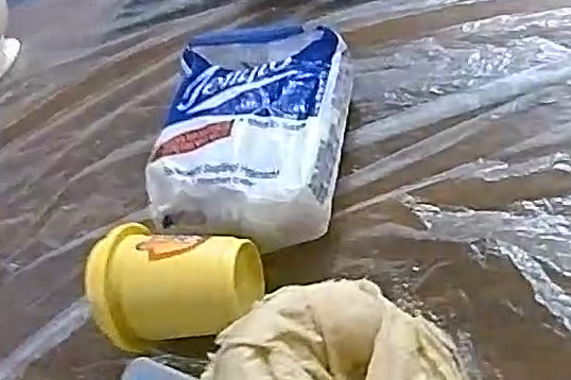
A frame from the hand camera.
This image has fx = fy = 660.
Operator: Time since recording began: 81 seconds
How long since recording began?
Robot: 81 seconds
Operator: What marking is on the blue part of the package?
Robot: It has large white slanted script lettering.
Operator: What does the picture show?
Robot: A blue and white plastic package, a yellow cup lying on its side and a crumpled cream-coloured item rest on a brown surface covered in clear plastic.
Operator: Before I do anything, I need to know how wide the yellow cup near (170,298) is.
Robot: 1.1 inches
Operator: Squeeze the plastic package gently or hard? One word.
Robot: Gently
